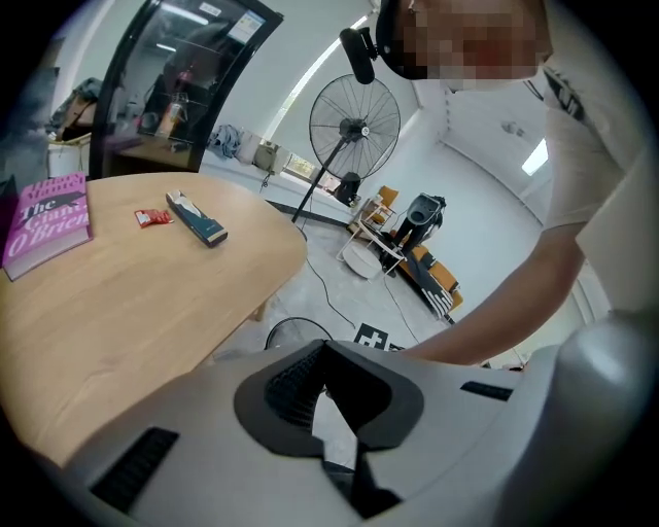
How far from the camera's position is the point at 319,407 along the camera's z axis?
0.499 m

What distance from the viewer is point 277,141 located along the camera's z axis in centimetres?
127.5

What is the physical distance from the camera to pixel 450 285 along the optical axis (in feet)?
7.673

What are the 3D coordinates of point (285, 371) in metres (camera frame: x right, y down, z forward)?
(-0.020, 0.053, 0.066)

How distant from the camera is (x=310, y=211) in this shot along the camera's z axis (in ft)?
6.674

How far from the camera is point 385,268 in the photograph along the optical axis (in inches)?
84.71

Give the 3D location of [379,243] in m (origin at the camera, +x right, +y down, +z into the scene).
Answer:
(0.468, -0.168, 1.303)

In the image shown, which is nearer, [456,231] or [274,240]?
[274,240]

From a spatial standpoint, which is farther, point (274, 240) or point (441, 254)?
point (441, 254)

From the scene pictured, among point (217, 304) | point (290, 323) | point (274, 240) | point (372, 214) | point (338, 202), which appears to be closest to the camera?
point (217, 304)

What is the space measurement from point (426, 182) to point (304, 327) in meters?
3.462

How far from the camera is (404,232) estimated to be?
172.7 cm

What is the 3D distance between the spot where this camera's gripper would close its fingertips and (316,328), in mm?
440

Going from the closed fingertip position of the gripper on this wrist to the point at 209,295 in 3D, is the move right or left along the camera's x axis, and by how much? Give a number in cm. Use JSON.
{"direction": "left", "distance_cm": 17.2}

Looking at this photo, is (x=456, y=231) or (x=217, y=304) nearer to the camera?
(x=217, y=304)

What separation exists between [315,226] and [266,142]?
3.785 feet

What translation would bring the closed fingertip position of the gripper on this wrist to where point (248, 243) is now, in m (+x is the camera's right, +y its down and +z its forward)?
(-0.176, -0.096, 0.209)

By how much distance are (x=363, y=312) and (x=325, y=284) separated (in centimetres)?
39.5

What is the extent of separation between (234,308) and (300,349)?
0.158 meters

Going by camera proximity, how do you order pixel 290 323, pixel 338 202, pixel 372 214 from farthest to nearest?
pixel 372 214, pixel 338 202, pixel 290 323

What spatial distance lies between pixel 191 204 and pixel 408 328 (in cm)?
182.6

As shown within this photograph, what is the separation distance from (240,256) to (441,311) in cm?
273.1

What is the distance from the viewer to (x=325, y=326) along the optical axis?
883mm

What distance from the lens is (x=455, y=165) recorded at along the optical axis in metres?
2.228

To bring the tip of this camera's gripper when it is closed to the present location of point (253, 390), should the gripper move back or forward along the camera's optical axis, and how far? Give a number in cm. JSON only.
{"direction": "back", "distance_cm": 6.1}

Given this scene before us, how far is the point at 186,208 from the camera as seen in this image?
23.0 centimetres

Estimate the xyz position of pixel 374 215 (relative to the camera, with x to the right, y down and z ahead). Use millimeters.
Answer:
(856, -830, 2603)
